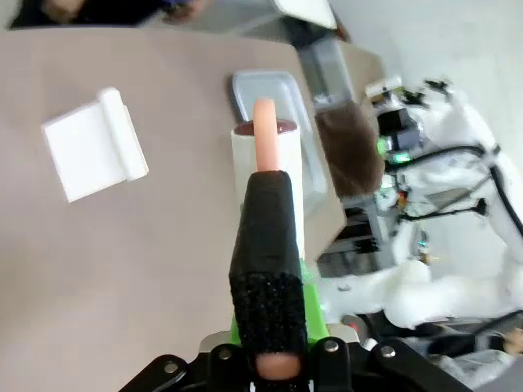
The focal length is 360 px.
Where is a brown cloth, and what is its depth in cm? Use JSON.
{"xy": [347, 134], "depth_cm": 58.7}
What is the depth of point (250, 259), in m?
0.103
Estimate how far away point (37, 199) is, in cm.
36.9
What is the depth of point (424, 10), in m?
3.350
